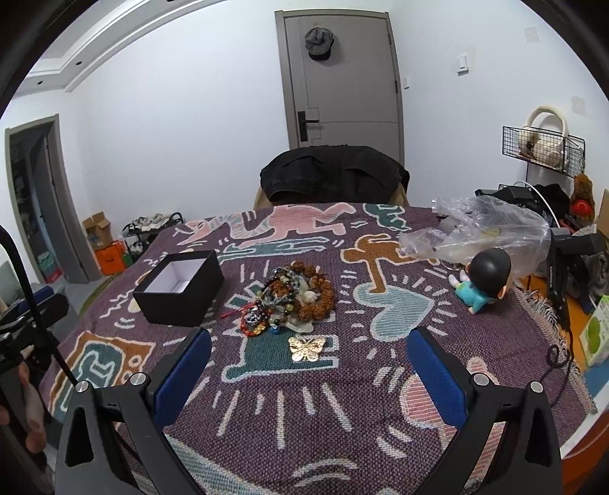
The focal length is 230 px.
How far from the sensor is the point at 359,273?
0.367 meters

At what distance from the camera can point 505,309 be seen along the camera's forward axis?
0.242 meters

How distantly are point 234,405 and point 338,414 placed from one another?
0.101m

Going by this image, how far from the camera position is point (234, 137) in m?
1.555

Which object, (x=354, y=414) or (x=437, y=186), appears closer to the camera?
(x=354, y=414)

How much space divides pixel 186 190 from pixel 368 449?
208.0 cm

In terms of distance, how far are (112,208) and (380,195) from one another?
8.296 feet

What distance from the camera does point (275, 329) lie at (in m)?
0.270

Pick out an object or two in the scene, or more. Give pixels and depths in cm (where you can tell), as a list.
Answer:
- black jacket (333, 174): 73.9 cm
- clear plastic bag (483, 232)

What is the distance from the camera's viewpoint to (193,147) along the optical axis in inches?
61.48

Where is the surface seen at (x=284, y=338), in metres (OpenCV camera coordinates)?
(-0.028, 0.090, 0.268)

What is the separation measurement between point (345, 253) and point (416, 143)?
4.642 feet

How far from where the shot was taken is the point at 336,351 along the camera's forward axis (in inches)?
9.61

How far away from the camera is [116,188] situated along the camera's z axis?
1657 millimetres

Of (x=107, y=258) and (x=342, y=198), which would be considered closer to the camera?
(x=342, y=198)

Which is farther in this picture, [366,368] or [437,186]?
[437,186]

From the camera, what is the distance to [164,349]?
25.5 cm

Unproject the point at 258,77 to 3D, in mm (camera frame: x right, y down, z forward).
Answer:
(-368, -1371, 1311)
